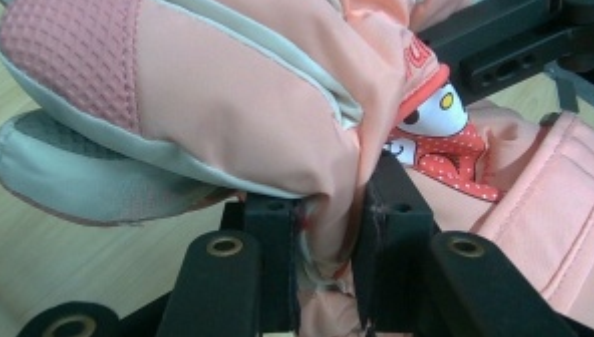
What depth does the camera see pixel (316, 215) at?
9.2 centimeters
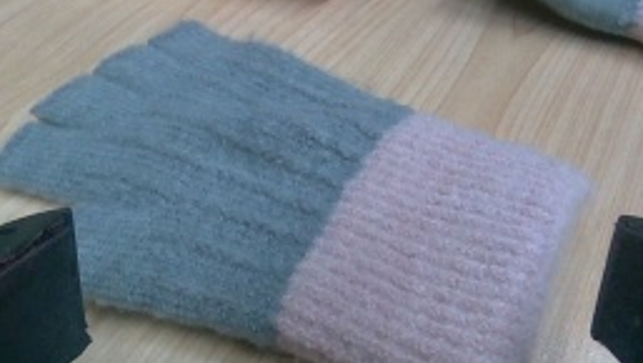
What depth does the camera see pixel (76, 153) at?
15.7 centimeters
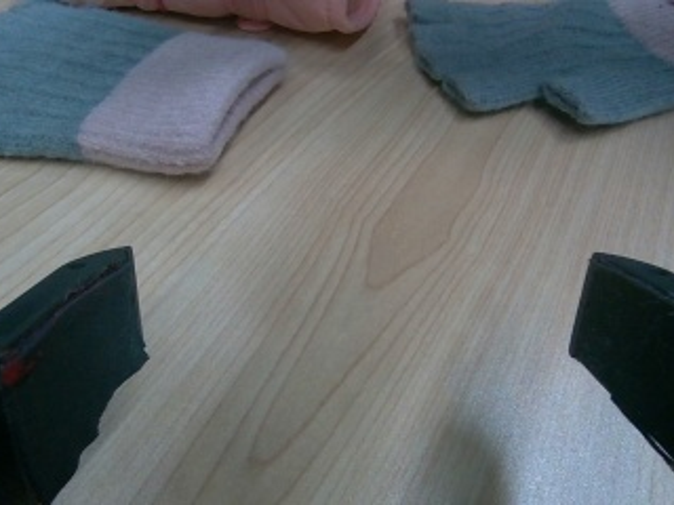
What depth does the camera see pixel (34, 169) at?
16.3 centimeters
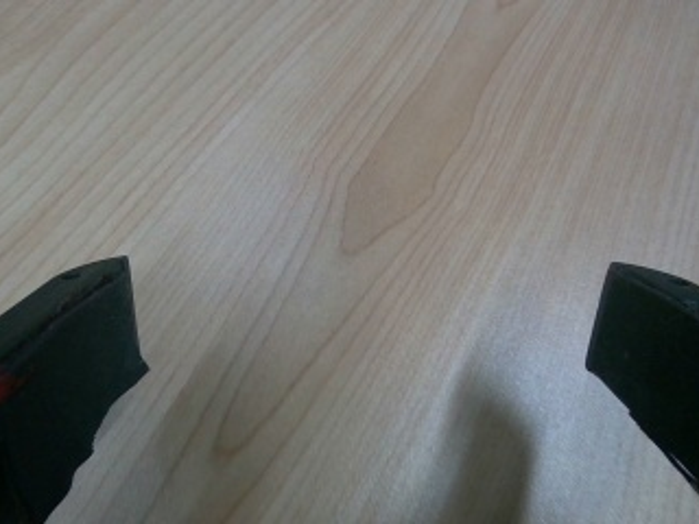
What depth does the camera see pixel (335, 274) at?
12.6 centimeters
